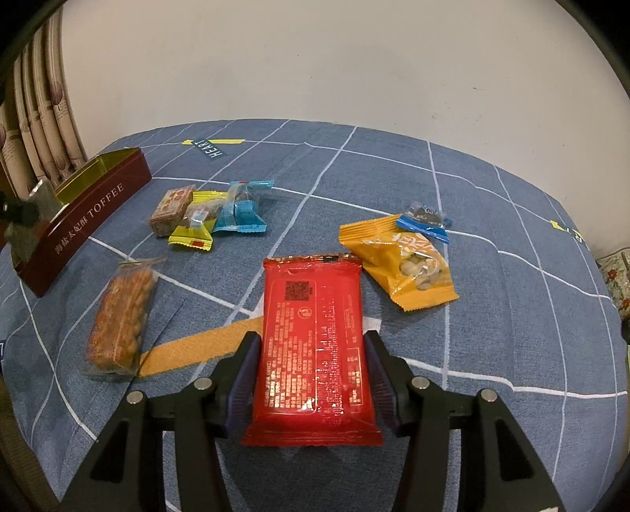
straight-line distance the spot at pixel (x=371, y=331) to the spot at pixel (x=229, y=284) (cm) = 9.4
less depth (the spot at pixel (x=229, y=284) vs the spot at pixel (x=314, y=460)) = spot at pixel (x=314, y=460)
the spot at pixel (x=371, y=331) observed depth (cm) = 11.3
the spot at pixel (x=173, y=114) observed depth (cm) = 44.7
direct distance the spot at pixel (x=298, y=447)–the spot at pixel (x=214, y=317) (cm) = 8.8
